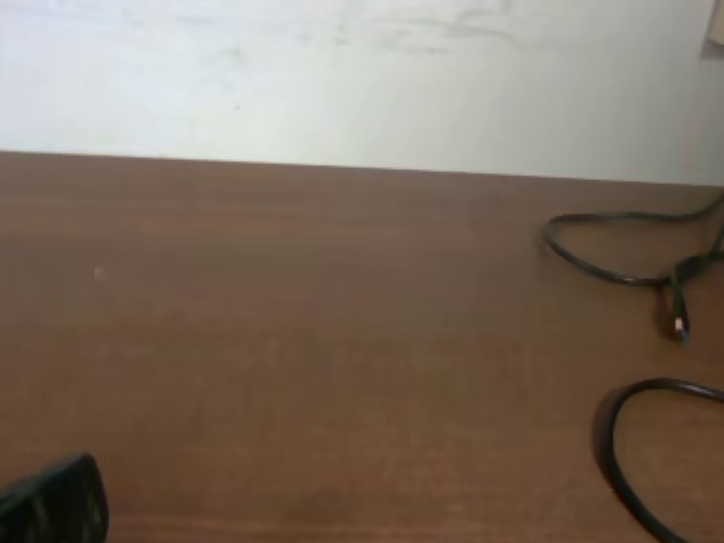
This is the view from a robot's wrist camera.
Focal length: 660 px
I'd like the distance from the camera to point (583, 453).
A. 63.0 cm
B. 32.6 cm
B
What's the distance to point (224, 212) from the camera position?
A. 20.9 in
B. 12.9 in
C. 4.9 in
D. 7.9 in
A
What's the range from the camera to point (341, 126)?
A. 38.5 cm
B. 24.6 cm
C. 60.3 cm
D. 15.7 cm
C
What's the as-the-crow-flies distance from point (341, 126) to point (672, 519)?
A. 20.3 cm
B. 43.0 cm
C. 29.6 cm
B
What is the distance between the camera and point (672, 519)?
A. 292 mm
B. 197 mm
A
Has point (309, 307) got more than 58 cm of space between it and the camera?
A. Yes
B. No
B
